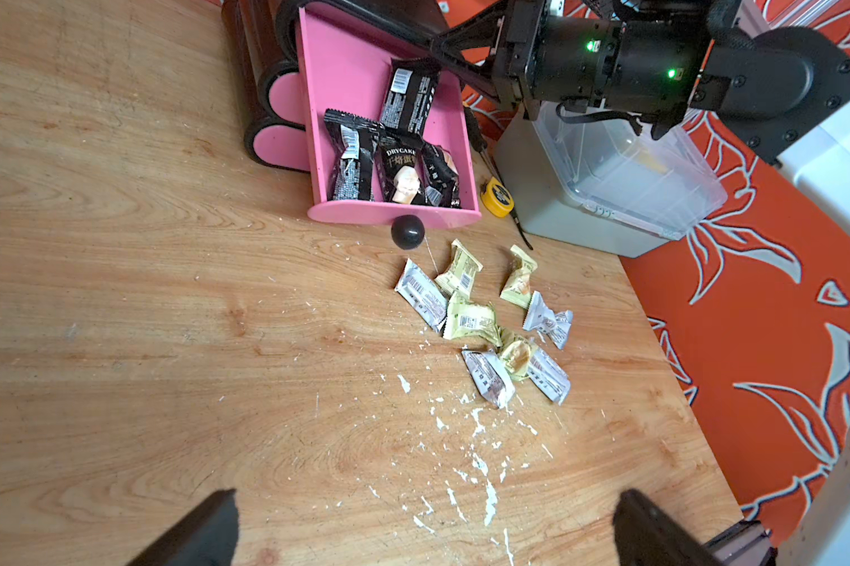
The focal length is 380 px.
To push the black packet at pixel 353,132 away from the white packet at pixel 488,372, which side of the black packet at pixel 353,132 does my hand go on, right or left, from the camera's view?
Answer: right
If the photo were cut along a vertical line running between the white packet at pixel 488,372 and the black packet at pixel 353,132, which piece would hold the black packet at pixel 353,132, the left or right one?
Answer: left
Reading the image line by line, starting at the top like a page of text, which of the white packet at pixel 488,372 or the black packet at pixel 353,132 comes earlier?
Answer: the black packet
